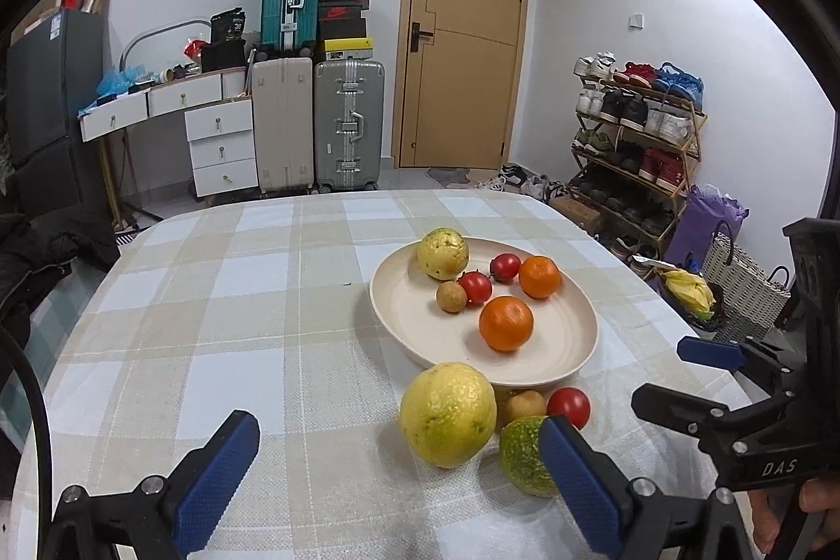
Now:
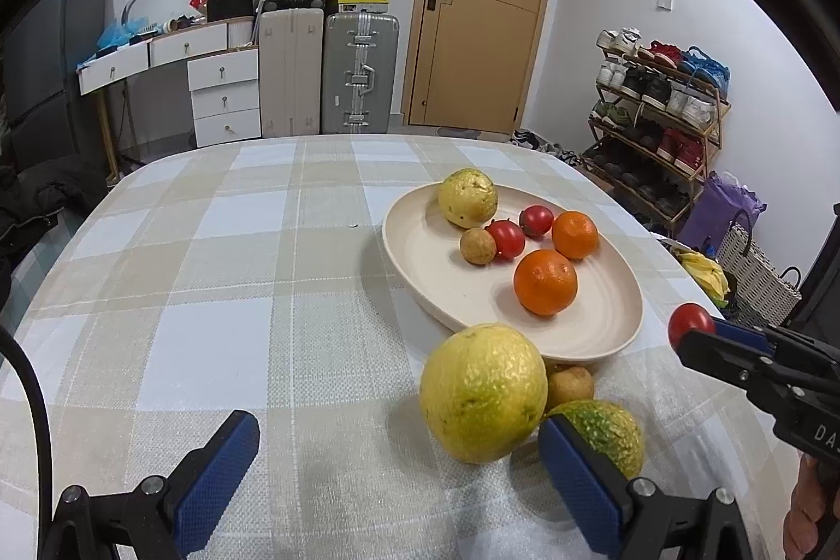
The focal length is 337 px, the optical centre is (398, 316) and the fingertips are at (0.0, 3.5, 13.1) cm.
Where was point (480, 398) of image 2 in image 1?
[439, 416]
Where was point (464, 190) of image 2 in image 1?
[438, 249]
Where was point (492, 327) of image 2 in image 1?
[451, 365]
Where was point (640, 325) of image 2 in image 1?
[592, 352]
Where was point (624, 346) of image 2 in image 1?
[574, 371]
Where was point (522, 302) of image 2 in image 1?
[487, 342]
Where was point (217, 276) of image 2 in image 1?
[235, 330]
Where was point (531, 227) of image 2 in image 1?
[500, 273]
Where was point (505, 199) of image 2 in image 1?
[478, 249]
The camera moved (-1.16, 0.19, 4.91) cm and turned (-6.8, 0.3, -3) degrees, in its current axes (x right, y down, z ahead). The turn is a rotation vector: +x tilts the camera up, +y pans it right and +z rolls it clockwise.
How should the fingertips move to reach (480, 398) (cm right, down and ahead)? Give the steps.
Match in image 1: (439, 416)
Lens distortion: small
Without the rotation = (439, 416) rotated by (6.8, -0.3, 3) degrees = (432, 376)
Disparity in x = 432 − 480 = -48 px
Pixels from centre = 432 − 398 = 34 px
Depth = (focal length × move right − pixels from centre × move ahead) ÷ disparity = (337 × (-1.16) − 34 × 4.91) ÷ (-48) = (-390.92 − 166.94) ÷ (-48) = -557.86 ÷ (-48) = 11.6 cm
Right of the camera ≈ 2.9 cm
Down from the camera ≈ 3.0 cm
From the fingertips = (right, down, depth) − fingertips = (2.9, 3.0, 11.6) − (0.0, 3.5, 13.1) = (2.9, -0.5, -1.5) cm
Would closing now pinch that exact spot? maybe
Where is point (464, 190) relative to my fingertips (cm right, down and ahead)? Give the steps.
Match in image 1: (438, 249)
Lens distortion: too large to triangulate
Depth by eye ≈ 23.6 cm
Right of the camera ≈ 4.9 cm
Down from the camera ≈ -9.4 cm
From the fingertips = (right, down, depth) − fingertips = (4.9, -9.4, 23.6) − (0.0, 3.5, 13.1) = (4.9, -12.9, 10.5) cm
Would closing now pinch that exact spot? no
